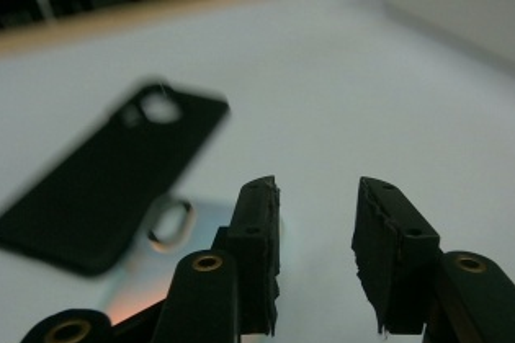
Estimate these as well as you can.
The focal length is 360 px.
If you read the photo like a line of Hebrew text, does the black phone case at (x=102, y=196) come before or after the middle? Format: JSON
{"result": "after"}

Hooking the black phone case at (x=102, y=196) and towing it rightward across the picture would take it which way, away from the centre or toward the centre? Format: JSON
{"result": "toward the centre"}

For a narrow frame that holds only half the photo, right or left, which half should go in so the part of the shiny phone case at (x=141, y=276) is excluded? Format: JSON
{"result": "right"}

